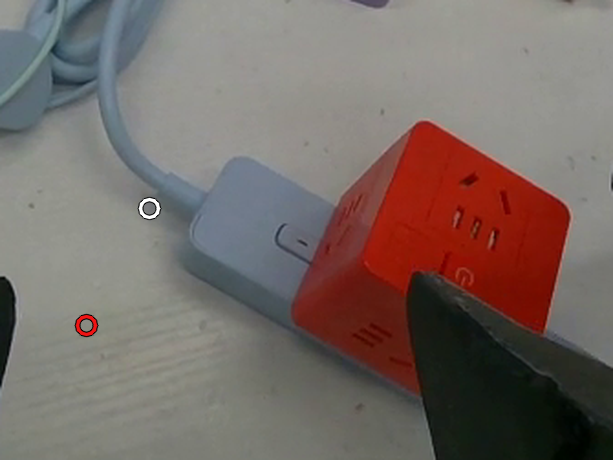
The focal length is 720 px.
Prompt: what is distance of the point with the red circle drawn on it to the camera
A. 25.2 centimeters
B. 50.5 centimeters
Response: A.

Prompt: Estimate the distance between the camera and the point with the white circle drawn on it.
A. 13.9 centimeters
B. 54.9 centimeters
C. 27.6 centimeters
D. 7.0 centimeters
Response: C.

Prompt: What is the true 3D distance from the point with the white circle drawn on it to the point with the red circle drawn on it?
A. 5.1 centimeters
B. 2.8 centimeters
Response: A.

